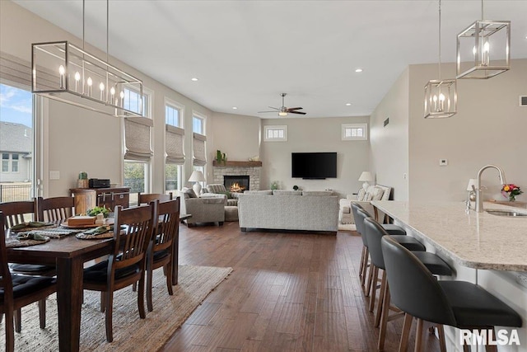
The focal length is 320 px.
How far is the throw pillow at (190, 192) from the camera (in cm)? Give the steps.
Opposite edges: (181, 190), (197, 197)
Physical size: about 39.0 cm
Size in pixels = sqrt((197 - 181)^2 + (197 - 190)^2) = 17 px
Depth = focal length * physical size / size in pixels = 320 * 39.0 / 17 = 734.1 cm
